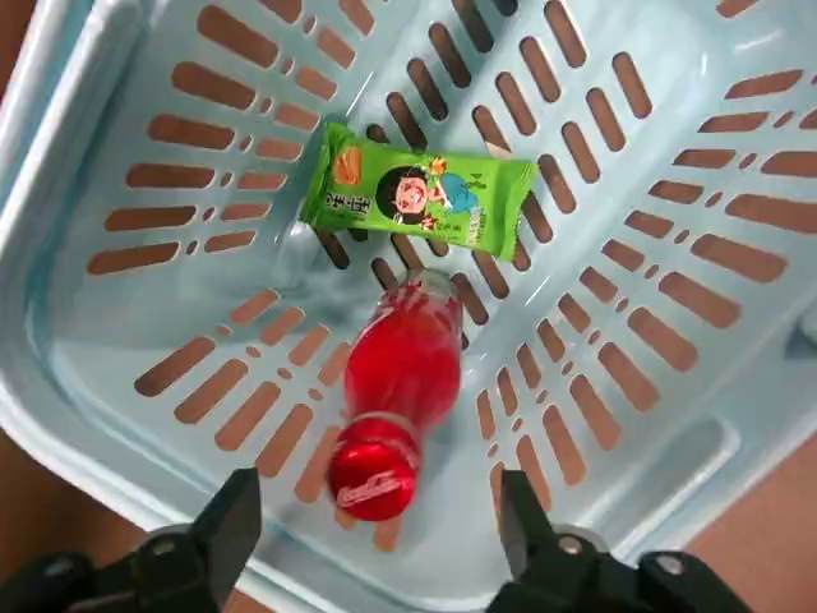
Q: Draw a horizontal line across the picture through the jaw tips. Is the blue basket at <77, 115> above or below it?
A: Above
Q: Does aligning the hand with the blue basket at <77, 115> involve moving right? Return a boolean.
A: False
